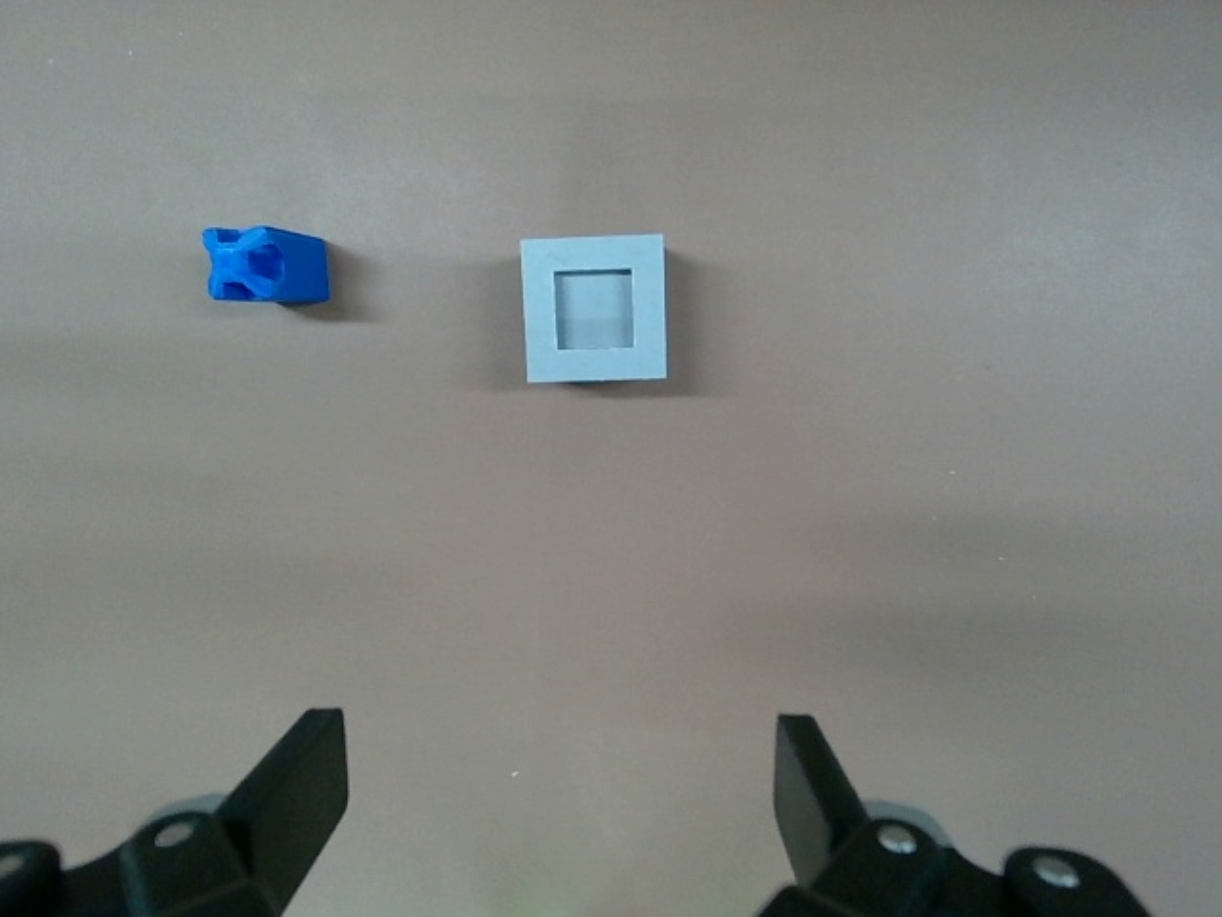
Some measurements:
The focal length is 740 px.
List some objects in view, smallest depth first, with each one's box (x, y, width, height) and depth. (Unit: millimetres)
1. blue plastic block: [202, 225, 128, 79]; 476 mm
2. blue plastic block: [521, 235, 145, 147]; 479 mm

